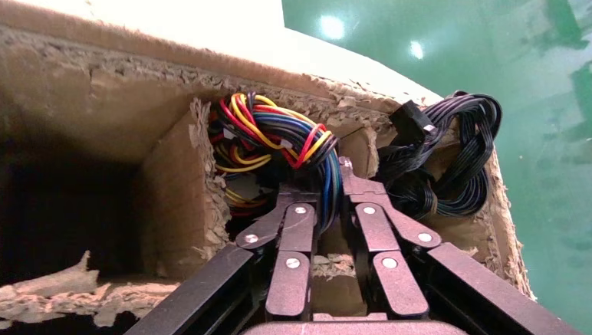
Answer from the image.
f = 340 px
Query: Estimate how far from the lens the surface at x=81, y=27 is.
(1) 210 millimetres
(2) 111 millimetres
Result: 2
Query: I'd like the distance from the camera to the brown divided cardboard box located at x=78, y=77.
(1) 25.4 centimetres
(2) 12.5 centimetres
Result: 2
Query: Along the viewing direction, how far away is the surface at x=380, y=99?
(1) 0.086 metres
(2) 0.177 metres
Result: 2
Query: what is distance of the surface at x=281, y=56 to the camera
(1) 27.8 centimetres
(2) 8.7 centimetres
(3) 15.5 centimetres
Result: 3
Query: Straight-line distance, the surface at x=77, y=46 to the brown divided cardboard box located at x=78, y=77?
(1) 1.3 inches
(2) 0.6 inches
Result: 2
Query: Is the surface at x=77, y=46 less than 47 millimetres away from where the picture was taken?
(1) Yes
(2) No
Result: 2
